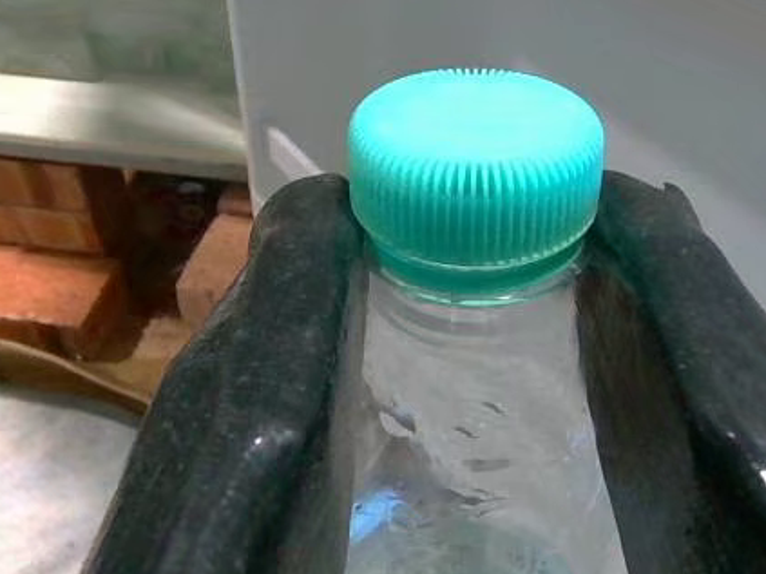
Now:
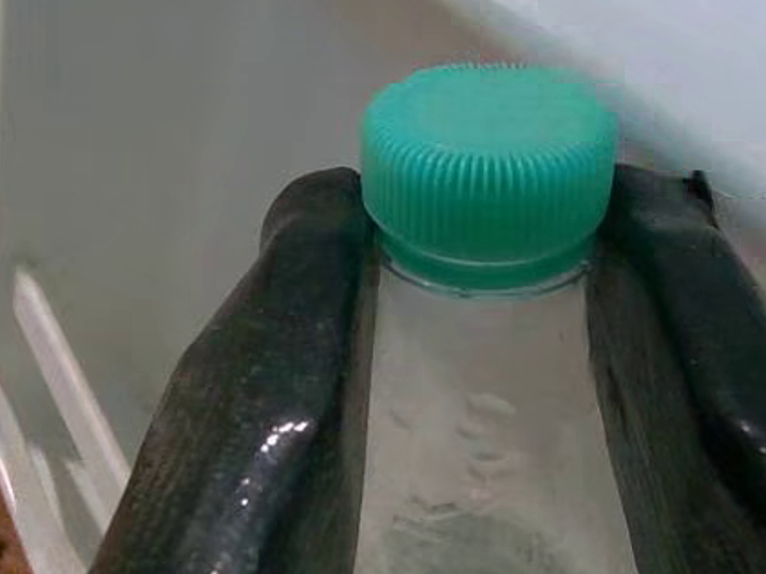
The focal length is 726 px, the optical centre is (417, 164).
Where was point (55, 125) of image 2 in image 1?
[270, 18]
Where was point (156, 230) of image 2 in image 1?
[350, 81]
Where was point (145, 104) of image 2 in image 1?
out of view
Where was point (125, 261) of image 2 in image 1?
[335, 109]
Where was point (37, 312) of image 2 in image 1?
[290, 151]
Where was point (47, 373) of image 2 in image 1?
hidden
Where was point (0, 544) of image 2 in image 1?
hidden
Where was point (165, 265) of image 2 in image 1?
hidden
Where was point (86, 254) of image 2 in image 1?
[308, 108]
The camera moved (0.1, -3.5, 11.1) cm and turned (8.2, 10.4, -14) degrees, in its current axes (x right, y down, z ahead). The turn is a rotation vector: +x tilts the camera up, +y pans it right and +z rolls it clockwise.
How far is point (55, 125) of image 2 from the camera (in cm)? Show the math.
In image 1: (270, 18)
Lens distortion: small
Without the rotation = (270, 18) rotated by (-8.2, -10.4, 14) degrees = (161, 70)
Parallax in x = 161 − 55 = 106 px
Pixels from centre = 161 − 417 = -256 px
Depth = (focal length × move right − pixels from centre × move ahead) / parallax = (726 × 0.1 − (-256) × 11.1) / 106 = (72.6 − (-2841.6)) / 106 = 2914.2 / 106 = 27.5 cm
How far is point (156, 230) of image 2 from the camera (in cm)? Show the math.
In image 1: (350, 81)
Lens distortion: small
Without the rotation = (350, 81) rotated by (-8.2, -10.4, 14) degrees = (226, 153)
Parallax in y = 153 − 230 = -77 px
Pixels from centre = 153 − 164 = -11 px
Depth = (focal length × move down − pixels from centre × move ahead) / parallax = (726 × (-3.5) − (-11) × 11.1) / (-77) = (-2541 − (-122.1)) / (-77) = -2418.9 / (-77) = 31.4 cm
